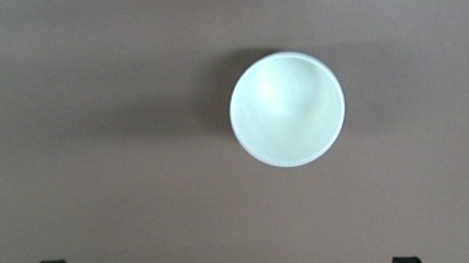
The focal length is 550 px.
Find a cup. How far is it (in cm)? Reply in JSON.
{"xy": [286, 110], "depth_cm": 43.9}
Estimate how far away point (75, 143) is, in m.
0.457
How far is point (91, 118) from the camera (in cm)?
45.2
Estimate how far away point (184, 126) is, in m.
0.451
